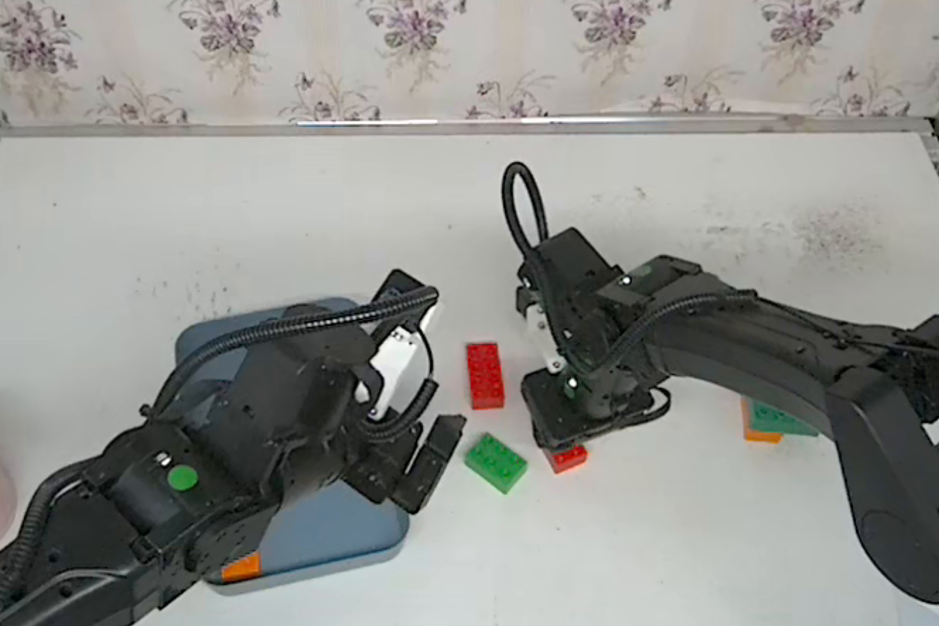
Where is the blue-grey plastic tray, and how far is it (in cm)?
(324, 525), 91.1 cm
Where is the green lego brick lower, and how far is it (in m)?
(489, 458), 0.944 m
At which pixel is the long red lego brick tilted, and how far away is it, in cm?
(485, 370), 100.7 cm
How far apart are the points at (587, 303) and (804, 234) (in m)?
0.50
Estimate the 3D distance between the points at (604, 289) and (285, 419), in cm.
27.7
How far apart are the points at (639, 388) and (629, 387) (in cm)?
8.8
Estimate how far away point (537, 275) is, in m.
0.81
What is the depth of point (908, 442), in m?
0.53
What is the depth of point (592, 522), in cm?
92.6
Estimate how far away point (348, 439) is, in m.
0.65
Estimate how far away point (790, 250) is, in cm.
112.7
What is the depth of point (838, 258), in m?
1.12
